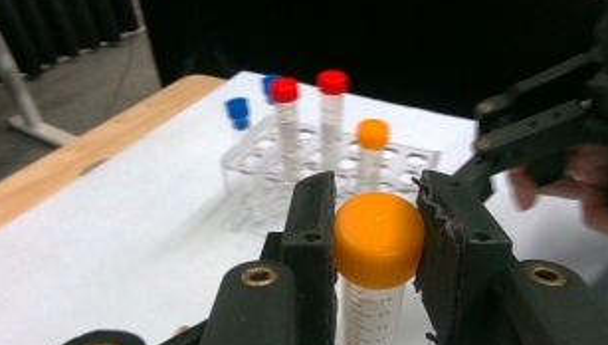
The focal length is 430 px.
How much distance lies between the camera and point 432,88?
3.287 feet

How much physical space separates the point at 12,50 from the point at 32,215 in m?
2.05

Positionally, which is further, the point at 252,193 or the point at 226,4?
the point at 226,4

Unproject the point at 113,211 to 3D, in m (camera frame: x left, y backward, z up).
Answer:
(0.172, -0.403, -0.036)

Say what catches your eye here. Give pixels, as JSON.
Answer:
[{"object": "held tube", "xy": [375, 318]}]

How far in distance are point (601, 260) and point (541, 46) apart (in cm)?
63.4

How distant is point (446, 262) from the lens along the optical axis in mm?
79

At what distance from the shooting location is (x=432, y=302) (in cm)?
8.6

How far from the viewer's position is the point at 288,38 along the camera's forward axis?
123.1 cm

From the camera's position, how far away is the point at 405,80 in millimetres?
1034

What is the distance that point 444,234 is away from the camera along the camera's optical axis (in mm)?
81

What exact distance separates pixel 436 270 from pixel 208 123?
470 millimetres

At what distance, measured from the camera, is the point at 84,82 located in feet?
6.91

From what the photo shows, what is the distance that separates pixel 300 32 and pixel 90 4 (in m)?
1.66

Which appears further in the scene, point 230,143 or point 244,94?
point 244,94

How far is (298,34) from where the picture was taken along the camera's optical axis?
1.18m

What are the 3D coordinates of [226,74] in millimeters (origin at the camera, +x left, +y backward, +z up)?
(264, -1533, 337)

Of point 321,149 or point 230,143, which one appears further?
point 230,143
